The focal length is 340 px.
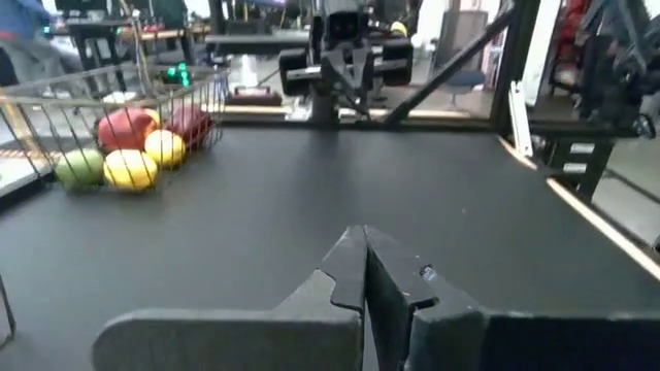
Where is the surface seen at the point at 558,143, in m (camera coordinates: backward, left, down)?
(-0.644, -0.440, -0.088)

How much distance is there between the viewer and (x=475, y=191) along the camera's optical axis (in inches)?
16.97

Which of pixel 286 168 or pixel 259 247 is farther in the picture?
pixel 286 168

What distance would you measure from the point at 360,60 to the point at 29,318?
0.416m

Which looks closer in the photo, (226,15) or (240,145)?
(240,145)

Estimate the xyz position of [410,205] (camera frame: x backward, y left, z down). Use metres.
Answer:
(-0.399, -0.093, 0.020)

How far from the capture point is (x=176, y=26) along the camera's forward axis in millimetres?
3345

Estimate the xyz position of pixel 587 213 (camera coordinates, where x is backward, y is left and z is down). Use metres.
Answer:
(-0.388, -0.299, 0.029)

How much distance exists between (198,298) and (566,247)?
0.347m

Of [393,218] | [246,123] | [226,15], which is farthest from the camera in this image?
[226,15]

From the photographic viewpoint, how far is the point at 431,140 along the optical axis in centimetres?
60.1

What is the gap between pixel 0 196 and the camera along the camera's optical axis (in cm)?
39.5

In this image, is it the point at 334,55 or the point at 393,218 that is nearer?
the point at 393,218

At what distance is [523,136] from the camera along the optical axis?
1.924ft

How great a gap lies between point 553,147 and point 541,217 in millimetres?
355

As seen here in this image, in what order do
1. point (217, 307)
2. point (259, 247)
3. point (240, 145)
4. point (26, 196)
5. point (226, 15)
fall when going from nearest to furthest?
point (217, 307) < point (259, 247) < point (26, 196) < point (240, 145) < point (226, 15)

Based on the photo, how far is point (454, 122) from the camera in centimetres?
69.1

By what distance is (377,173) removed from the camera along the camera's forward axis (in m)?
0.474

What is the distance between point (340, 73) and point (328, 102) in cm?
26.1

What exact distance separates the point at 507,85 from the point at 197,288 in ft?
2.115

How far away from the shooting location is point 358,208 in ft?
1.284

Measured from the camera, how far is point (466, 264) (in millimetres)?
306

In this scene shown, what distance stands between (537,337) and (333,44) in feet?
1.537
